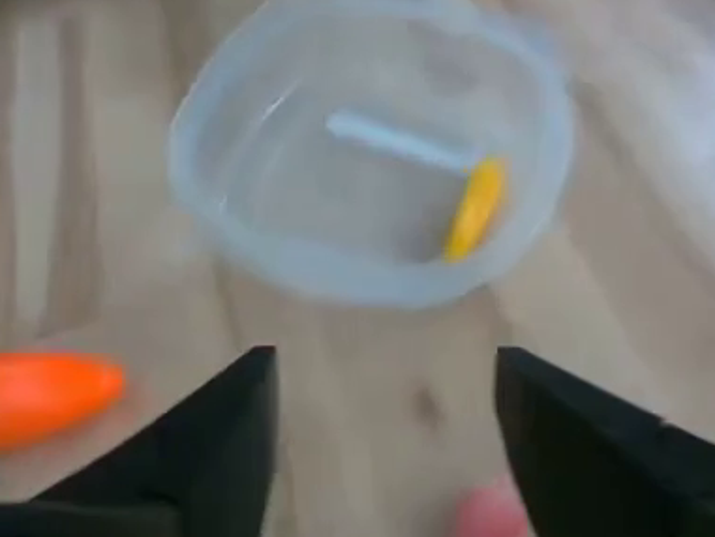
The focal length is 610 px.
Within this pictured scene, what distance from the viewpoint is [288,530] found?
0.754ft

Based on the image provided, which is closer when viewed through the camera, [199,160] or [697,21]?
[199,160]

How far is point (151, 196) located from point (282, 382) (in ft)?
0.42

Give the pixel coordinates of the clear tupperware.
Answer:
(239,139)

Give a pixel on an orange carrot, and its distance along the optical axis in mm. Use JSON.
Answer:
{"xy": [0, 400], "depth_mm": 229}

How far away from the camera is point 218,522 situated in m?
0.07

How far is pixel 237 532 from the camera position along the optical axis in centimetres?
7.5

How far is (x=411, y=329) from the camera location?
269 mm

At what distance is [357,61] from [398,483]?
0.23 meters

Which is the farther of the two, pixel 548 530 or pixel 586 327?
pixel 586 327

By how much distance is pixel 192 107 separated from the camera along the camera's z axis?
28.0cm

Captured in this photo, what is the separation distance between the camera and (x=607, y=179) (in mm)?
305

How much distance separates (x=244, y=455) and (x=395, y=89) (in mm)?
291

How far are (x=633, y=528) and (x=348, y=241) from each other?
0.756 ft

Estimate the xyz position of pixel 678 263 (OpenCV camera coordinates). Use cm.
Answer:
(14.6, -0.2, 27.9)

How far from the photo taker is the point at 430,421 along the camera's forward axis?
0.815 ft

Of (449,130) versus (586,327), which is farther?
(449,130)

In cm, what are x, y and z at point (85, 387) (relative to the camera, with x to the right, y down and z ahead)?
(-10.9, 4.8, 24.0)

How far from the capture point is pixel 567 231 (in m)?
0.29
